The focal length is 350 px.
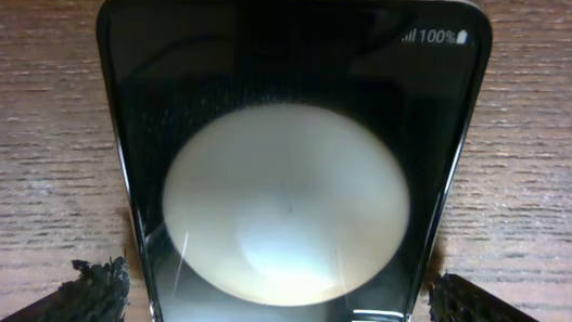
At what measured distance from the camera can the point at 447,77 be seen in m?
0.07

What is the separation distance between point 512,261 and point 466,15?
0.07 metres

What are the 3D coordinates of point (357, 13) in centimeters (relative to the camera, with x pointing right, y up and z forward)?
(1.2, 2.5, 6.1)

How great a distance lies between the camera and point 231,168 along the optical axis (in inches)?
2.91

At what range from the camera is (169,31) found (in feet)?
0.21

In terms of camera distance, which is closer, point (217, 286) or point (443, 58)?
point (443, 58)

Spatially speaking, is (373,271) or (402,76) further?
(373,271)

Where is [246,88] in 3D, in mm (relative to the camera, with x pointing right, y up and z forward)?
(-7, 14, 67)

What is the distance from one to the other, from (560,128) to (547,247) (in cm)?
3.5

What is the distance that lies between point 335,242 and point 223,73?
0.04 m

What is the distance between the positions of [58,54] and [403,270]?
9.4 centimetres

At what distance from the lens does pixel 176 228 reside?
82 mm

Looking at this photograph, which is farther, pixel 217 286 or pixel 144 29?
pixel 217 286

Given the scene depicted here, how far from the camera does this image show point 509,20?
70 mm

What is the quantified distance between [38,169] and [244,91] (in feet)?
0.20

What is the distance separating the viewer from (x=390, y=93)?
0.221ft

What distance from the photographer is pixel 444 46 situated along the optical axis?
6.3cm

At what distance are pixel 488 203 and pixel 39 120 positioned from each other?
0.364 ft

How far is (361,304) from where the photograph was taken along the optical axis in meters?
0.09

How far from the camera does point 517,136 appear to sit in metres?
0.08

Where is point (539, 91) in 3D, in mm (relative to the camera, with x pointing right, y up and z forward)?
(55, 15, 76)
